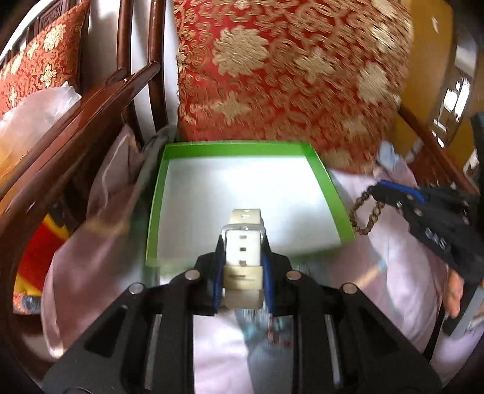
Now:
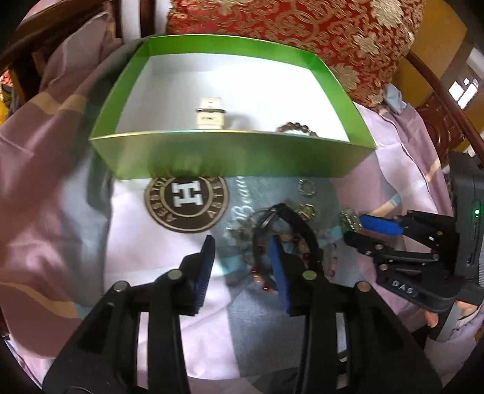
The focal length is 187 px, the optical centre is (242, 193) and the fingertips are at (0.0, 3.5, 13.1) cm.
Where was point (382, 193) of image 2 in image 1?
[368, 262]
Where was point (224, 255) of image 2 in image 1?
[243, 323]
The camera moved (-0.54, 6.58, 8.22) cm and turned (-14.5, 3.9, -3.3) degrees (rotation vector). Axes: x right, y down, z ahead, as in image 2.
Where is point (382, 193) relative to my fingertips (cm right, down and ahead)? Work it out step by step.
Match in image 1: (368, 262)
Lens distortion: large, but it mostly cancels out here
With the camera's turn undone = (368, 262) rotated by (14.5, -3.9, 3.3) degrees = (341, 216)
Disparity in x = 341 - 382 = -41 px
Pixels from centre = 341 - 242 = 99 px
Depth = (focal length * move right - pixels from centre * move ahead) / disparity = (187 * (-0.54) - 99 * 8.22) / (-41) = (-100.98 - 813.78) / (-41) = -914.76 / (-41) = 22.3 cm
Right of the camera ~ 21.1 cm
Down from the camera ~ 0.1 cm
From the fingertips = (right, down, depth) - fingertips = (21.1, 0.1, 22.3) - (0.0, 3.5, 13.1) = (21.1, -3.4, 9.2) cm
Would closing now pinch that exact spot? no
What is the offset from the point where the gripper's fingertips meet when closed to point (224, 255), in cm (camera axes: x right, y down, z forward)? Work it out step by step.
Match in image 1: (243, 323)
Lens distortion: too large to triangulate
Depth by eye ~ 16.0 cm
Right of the camera ~ -1.6 cm
Down from the camera ~ 5.5 cm
From the fingertips = (right, down, depth) - fingertips = (-1.6, 5.5, 16.0) - (0.0, 3.5, 13.1) = (-1.6, 2.0, 2.9) cm
Would closing now pinch that exact spot? no
